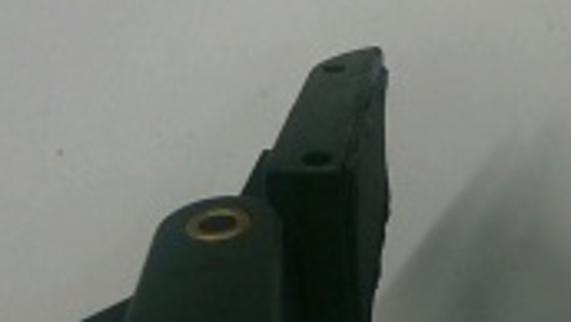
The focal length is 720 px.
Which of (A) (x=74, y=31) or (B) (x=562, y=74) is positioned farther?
(A) (x=74, y=31)

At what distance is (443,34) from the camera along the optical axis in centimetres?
13.5

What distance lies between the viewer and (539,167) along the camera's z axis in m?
0.12

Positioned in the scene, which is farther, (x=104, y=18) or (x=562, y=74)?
(x=104, y=18)

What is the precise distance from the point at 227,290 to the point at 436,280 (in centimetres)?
5.4

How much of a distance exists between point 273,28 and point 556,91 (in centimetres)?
5.6

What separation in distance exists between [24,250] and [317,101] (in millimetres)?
66

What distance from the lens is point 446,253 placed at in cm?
11.5

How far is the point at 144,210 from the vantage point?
13.2 centimetres

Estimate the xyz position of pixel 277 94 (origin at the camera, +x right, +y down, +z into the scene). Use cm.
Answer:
(-0.1, -1.2, 13.7)

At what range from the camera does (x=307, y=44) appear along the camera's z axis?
14.1 centimetres

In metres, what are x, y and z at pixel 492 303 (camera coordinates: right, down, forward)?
(0.032, 0.023, 0.110)

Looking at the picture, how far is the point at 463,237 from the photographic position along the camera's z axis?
116 millimetres

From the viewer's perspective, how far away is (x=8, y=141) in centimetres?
14.5

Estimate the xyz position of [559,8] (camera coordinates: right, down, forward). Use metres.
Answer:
(0.053, -0.030, 0.132)

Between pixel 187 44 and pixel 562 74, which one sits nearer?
pixel 562 74

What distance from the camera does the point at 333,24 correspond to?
142 mm

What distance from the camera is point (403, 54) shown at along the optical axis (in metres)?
0.14

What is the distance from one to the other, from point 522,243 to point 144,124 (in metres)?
0.07
